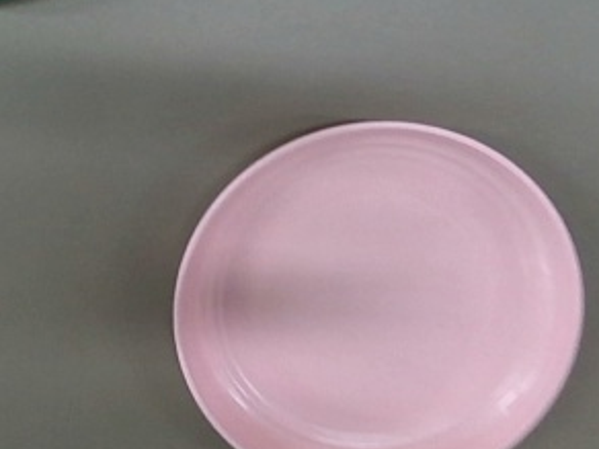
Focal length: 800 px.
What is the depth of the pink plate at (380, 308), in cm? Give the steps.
Real span ~ 19.7 cm
Edge pixels: (178, 359), (576, 260)
Span in the image = sqrt((576 - 178)**2 + (359 - 260)**2) = 410 px
Depth = focal length * real span / span in the image = 800 * 19.7 / 410 = 38.4 cm
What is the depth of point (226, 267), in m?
0.39
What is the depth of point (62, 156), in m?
0.38
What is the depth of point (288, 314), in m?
0.40
